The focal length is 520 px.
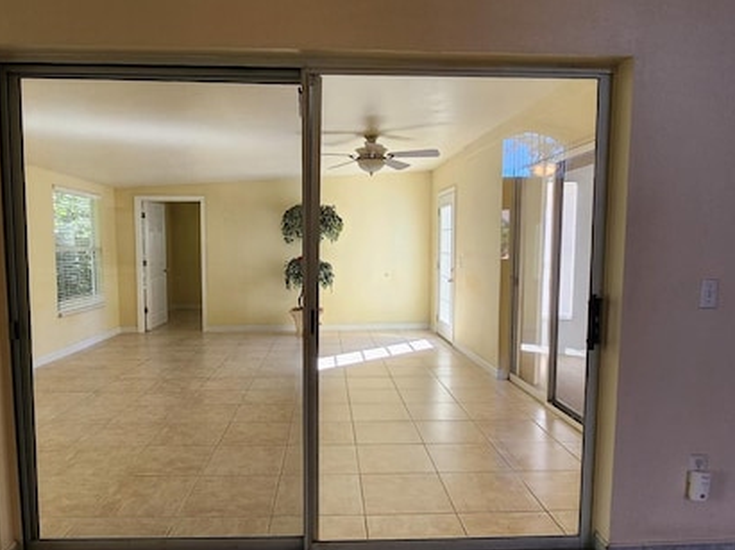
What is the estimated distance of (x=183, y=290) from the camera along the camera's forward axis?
3.73 m

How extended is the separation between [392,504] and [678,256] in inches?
68.0

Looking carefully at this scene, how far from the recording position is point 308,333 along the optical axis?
7.08ft

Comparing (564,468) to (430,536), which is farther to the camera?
(564,468)

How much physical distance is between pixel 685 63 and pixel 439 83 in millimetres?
1473

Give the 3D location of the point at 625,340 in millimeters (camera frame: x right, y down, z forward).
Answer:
(1028, 263, 2089)

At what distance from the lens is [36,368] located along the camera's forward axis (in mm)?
2234

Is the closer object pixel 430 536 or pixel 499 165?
pixel 430 536

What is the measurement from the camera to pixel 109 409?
350cm

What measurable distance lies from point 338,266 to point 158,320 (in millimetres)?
4051

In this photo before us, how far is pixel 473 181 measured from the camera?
5908 millimetres

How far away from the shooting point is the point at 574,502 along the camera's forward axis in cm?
261

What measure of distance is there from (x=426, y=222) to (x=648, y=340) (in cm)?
602

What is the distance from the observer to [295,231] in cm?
240

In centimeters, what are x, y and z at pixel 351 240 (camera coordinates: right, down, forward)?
(-26, -53, 789)

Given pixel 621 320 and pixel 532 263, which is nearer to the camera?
pixel 621 320

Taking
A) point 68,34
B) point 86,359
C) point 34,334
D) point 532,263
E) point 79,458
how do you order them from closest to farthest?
point 68,34 < point 34,334 < point 79,458 < point 86,359 < point 532,263

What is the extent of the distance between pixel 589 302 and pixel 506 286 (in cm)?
290

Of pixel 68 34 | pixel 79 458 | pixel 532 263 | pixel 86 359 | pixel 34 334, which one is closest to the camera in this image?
pixel 68 34

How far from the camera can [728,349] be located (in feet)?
7.00

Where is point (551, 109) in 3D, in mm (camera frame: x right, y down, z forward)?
(1281, -1152, 3673)

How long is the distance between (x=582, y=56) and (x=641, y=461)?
1646 millimetres

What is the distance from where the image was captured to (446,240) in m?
7.19
